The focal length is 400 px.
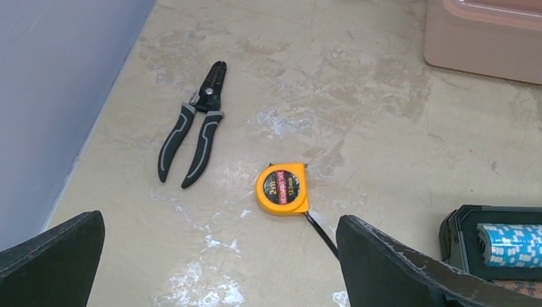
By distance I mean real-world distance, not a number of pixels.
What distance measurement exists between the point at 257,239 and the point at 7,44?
319 mm

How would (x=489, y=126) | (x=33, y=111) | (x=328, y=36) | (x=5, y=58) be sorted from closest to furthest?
(x=5, y=58) < (x=33, y=111) < (x=489, y=126) < (x=328, y=36)

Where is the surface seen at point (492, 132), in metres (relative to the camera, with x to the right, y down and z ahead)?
(0.260, -0.025, 0.486)

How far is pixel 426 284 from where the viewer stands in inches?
3.28

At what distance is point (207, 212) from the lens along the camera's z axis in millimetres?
443

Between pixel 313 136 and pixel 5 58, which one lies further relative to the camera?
pixel 313 136

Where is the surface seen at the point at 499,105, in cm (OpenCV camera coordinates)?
(27.6, -5.8, 50.0)

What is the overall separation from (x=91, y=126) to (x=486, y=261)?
46.3 cm

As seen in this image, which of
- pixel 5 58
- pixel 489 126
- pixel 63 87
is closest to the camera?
pixel 5 58

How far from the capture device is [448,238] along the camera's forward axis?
401mm

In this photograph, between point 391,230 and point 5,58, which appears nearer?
point 5,58

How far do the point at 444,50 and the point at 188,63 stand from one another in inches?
12.53

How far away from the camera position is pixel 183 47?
53.5cm

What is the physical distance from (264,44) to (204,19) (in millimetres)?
97

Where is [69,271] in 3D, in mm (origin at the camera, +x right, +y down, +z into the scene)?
(-60, 35, 112)

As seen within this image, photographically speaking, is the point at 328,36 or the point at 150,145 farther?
the point at 328,36

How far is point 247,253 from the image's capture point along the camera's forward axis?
426 mm

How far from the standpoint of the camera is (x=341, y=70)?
52.0cm

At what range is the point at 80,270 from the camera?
0.121 meters

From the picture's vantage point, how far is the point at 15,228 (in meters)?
0.419

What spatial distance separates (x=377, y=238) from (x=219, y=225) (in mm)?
341

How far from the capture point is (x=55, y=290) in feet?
0.340

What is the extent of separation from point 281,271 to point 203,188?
128 mm
